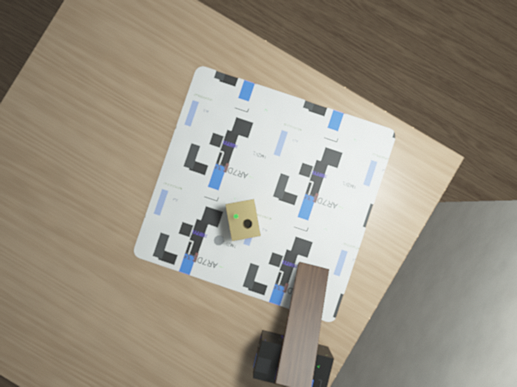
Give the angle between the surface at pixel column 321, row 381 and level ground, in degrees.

0 degrees

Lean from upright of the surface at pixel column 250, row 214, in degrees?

90 degrees

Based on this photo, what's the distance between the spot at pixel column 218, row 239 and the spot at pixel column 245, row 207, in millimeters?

98 mm

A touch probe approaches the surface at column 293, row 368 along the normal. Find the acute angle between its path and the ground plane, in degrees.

64 degrees

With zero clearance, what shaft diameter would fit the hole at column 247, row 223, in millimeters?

19 mm

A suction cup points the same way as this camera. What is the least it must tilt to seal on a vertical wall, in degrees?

88 degrees

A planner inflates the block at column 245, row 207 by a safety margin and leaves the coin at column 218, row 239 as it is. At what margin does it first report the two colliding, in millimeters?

19 mm

